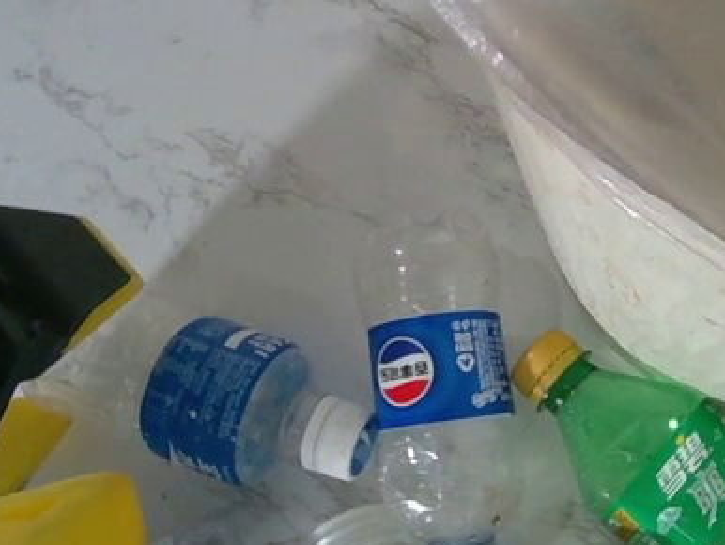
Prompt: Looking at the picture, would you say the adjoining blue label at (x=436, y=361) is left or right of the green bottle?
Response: left

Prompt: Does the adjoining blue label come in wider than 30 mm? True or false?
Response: true

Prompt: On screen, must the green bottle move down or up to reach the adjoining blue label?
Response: up

